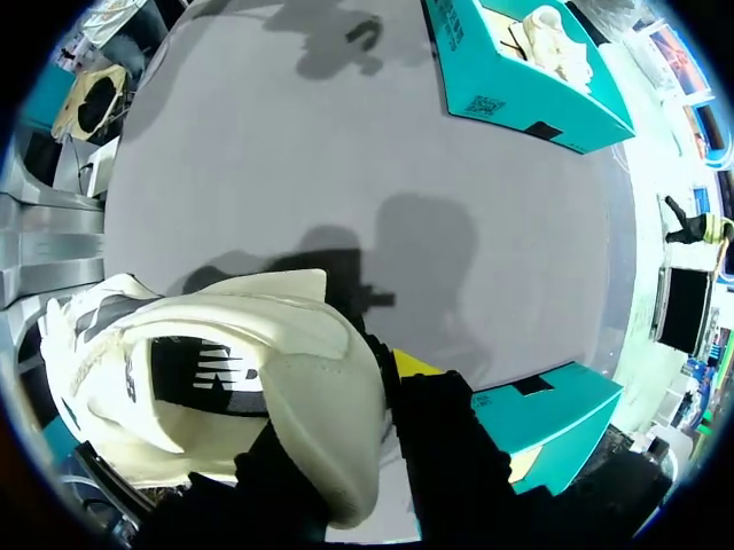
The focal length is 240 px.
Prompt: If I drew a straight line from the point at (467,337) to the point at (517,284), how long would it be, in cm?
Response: 10.3cm

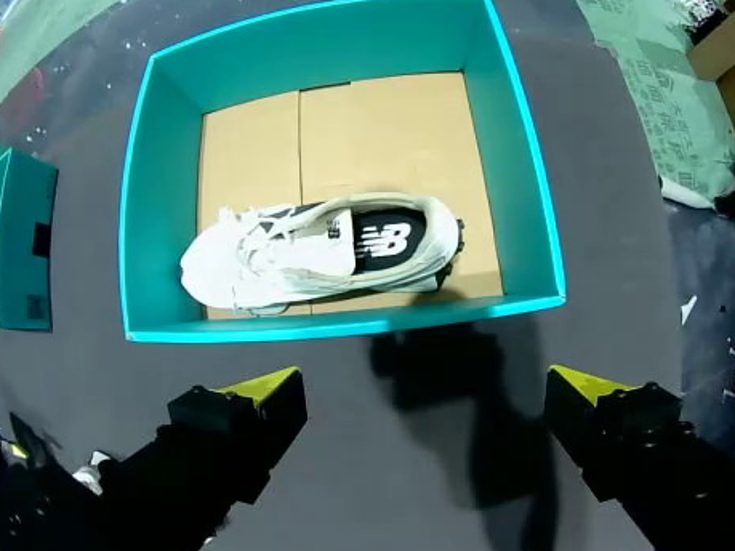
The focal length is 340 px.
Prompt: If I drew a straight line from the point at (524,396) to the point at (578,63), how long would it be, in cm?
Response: 47.5cm

